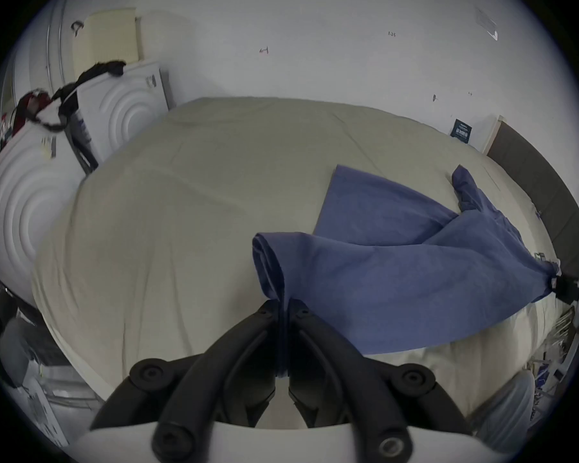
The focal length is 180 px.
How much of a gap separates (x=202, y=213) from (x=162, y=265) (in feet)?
0.30

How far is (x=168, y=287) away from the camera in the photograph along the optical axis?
0.17 m

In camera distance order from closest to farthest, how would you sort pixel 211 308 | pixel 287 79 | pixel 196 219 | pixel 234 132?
pixel 211 308, pixel 196 219, pixel 234 132, pixel 287 79

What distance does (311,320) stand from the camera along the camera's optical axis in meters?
0.09

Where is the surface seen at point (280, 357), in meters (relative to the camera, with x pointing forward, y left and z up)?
(0.087, 0.005, -0.071)

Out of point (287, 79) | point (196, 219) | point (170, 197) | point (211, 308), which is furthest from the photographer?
point (287, 79)

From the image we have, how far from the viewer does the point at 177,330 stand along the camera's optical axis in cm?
14.6

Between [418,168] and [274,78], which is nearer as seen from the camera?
[418,168]

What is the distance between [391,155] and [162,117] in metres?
0.89

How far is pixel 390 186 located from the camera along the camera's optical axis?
0.899ft

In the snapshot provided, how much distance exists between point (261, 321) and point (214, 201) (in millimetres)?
216

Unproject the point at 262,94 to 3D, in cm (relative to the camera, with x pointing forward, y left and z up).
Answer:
(79.8, 14.3, 74.1)

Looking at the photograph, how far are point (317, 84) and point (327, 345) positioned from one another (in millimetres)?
1050

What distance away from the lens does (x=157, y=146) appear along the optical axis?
38.4cm

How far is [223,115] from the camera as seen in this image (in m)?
0.51

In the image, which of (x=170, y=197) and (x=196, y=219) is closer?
(x=196, y=219)

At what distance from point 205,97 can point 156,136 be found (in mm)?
536

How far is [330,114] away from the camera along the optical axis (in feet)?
1.79

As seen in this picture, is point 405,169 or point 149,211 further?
point 405,169

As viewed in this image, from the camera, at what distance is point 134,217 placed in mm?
231

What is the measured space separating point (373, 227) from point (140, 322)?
0.31 meters

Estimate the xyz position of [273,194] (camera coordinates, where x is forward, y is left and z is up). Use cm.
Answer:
(26.6, 2.4, 5.5)

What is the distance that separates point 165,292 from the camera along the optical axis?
0.553ft
